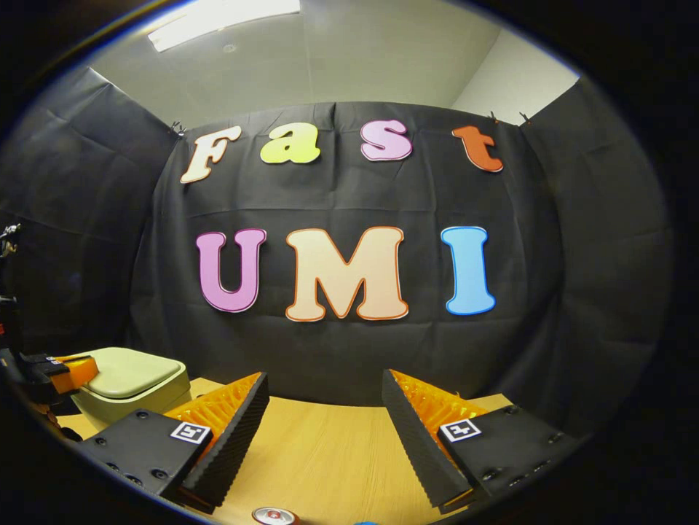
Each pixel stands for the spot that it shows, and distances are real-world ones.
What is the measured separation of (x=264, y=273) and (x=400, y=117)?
2.997 ft

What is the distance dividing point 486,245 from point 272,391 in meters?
0.914

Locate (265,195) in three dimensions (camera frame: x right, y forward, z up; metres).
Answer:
(-0.292, 0.746, 0.273)

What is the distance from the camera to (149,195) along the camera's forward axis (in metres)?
0.724

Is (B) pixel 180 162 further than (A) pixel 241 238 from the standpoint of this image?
Yes

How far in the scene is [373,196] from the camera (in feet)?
2.427

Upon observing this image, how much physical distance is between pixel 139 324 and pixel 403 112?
5.329ft

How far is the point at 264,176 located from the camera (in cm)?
76.1

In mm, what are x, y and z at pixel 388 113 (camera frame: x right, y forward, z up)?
(191, 811, 743)

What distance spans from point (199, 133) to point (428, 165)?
112.7cm

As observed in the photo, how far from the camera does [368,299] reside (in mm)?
675

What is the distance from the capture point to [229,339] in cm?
67.5

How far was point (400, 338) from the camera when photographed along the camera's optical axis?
25.52 inches

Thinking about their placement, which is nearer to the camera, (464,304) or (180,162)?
(464,304)

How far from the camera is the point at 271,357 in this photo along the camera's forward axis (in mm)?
664

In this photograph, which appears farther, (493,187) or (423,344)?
(493,187)

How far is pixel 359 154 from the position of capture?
2.549 ft

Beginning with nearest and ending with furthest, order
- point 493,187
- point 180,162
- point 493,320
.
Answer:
point 493,320 < point 493,187 < point 180,162

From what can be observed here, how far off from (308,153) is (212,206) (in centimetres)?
43.2

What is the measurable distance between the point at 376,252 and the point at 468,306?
1.155 ft

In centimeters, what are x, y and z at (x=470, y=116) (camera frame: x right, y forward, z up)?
(61.0, 78.6, 79.8)

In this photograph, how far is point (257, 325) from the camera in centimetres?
67.9

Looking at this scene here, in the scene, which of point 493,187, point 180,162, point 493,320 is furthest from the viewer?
point 180,162
